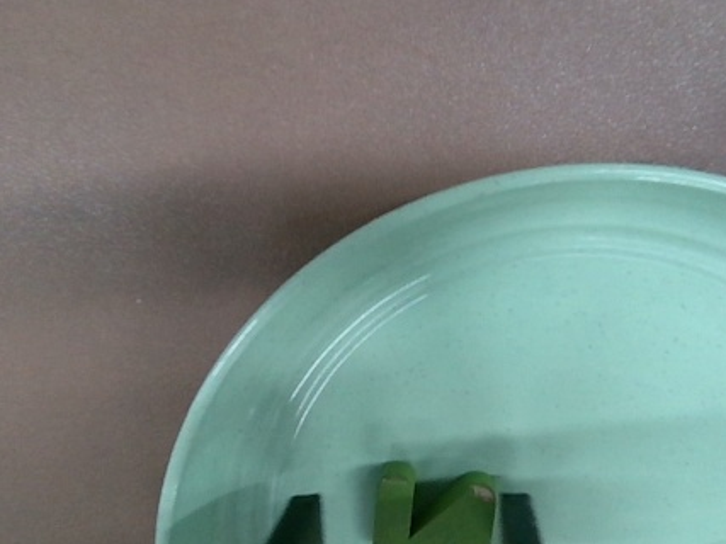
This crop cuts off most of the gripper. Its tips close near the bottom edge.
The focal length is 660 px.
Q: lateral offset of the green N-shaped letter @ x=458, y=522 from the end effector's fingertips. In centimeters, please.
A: 1.2 cm to the right
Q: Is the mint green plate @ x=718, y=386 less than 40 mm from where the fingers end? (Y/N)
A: N
